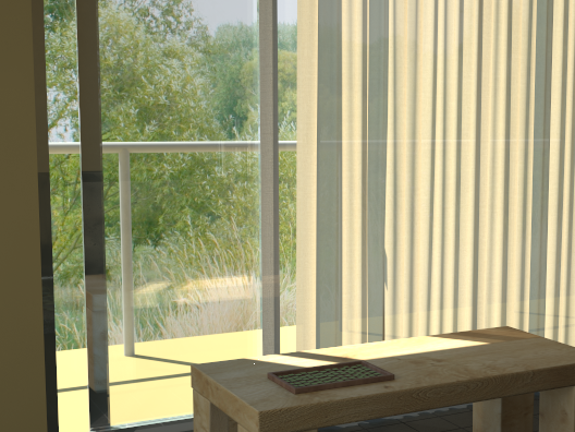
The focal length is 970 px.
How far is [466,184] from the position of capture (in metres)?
3.58

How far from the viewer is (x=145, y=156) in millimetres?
3313

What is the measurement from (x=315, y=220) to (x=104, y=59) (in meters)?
0.87

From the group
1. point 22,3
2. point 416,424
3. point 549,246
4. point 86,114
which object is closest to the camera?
point 22,3

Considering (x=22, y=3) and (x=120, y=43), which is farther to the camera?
(x=120, y=43)

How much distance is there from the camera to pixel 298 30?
327 centimetres

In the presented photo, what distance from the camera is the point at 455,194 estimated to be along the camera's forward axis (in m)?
3.59

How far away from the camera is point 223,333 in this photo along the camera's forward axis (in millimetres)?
3478

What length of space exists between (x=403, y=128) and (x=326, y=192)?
14.7 inches

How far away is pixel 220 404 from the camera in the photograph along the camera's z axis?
8.44 ft

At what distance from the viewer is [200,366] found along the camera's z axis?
278cm

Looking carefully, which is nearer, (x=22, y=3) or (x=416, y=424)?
(x=22, y=3)

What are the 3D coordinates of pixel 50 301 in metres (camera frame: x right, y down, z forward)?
(-0.76, 0.28, 3.22)

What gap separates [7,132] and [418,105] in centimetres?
140

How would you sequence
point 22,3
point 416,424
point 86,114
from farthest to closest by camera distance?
point 416,424 > point 86,114 > point 22,3

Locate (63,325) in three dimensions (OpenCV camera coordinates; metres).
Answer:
(-0.73, 0.36, 3.25)

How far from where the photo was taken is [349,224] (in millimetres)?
3407

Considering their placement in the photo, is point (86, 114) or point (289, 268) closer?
point (86, 114)

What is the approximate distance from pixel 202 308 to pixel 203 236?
0.83ft

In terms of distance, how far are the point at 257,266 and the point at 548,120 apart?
1.27 metres

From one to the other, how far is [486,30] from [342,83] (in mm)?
634

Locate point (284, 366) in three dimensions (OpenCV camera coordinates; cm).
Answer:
(-1, 43, 275)

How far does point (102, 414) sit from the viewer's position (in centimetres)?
333
